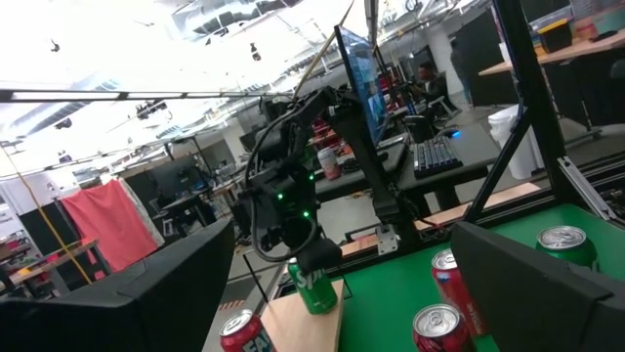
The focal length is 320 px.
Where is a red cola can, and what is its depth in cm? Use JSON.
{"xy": [441, 335], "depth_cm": 34.7}
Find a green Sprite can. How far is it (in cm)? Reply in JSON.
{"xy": [313, 284], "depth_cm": 61.0}
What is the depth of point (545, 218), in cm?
68.3
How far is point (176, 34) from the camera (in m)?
3.79
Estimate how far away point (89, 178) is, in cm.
491.1
